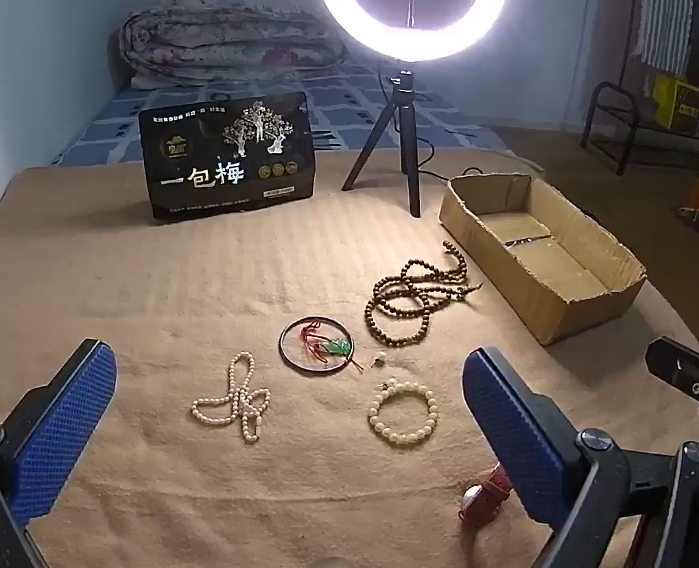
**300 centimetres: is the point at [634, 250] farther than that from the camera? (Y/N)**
N.

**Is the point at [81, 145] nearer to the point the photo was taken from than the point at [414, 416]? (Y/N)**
N.

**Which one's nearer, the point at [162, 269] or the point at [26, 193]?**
point at [162, 269]

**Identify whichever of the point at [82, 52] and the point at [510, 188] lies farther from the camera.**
point at [82, 52]

